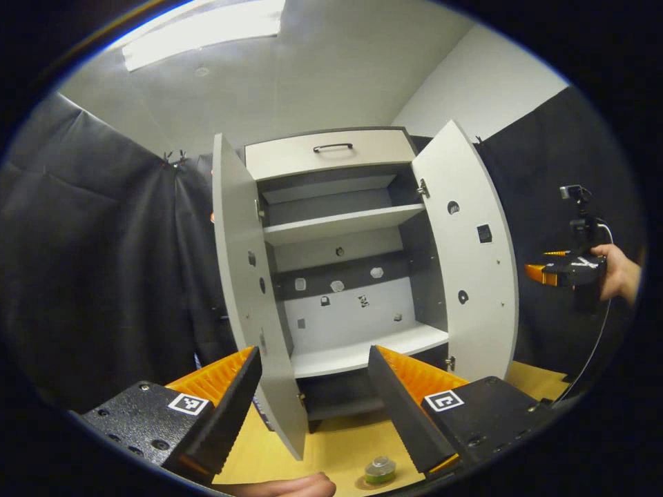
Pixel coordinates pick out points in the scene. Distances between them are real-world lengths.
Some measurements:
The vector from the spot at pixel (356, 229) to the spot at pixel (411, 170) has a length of 13 inches.
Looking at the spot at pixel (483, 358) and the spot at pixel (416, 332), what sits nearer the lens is the spot at pixel (483, 358).
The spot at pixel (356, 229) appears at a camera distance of 32 inches.
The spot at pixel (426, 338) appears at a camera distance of 25 inches.
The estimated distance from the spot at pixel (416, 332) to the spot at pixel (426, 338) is 3 inches.
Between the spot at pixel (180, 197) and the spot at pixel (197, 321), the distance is 27 inches.
